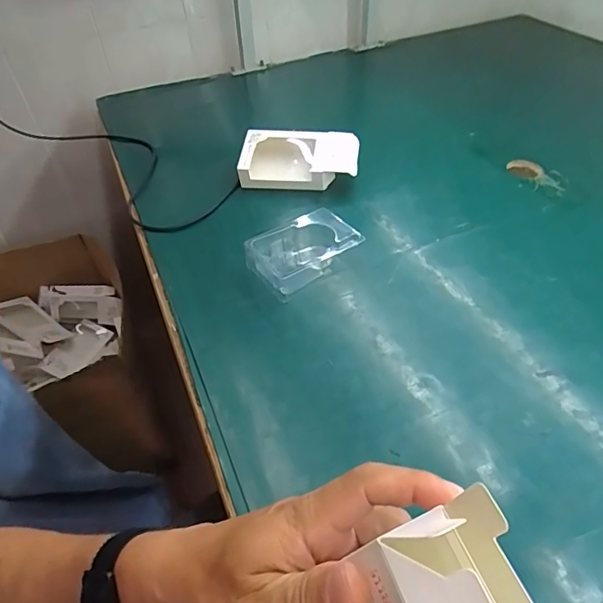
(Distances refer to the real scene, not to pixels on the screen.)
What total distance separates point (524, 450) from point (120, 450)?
93.7cm

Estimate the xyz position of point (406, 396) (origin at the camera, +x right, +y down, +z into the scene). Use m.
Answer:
(0.106, 0.096, 0.475)

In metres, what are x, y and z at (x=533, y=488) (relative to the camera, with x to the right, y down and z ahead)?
(0.201, 0.162, 0.406)

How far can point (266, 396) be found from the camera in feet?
1.607

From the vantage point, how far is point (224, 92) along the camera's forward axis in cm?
120.1

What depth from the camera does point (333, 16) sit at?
1345 mm

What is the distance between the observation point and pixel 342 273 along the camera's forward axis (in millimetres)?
609

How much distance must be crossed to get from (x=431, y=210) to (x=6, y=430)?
686 millimetres

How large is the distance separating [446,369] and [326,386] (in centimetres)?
12.8

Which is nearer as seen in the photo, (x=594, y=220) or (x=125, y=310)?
(x=594, y=220)

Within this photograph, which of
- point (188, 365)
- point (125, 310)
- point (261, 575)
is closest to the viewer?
point (261, 575)

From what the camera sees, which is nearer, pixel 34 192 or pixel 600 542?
pixel 600 542

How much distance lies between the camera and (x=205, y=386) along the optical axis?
0.486 meters

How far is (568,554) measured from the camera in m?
0.367

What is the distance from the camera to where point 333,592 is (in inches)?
7.43

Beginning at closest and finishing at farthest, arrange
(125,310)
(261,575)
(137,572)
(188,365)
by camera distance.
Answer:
(261,575), (137,572), (188,365), (125,310)

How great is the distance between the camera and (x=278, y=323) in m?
0.562

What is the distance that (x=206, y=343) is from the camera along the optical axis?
1.791 feet

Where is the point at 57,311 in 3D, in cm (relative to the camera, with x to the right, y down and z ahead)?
(-65.3, 2.7, 126.0)

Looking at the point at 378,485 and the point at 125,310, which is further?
the point at 125,310

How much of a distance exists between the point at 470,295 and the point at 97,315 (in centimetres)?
104.7

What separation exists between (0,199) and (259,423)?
3.662 feet

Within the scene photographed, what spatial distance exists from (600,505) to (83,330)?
4.127 ft
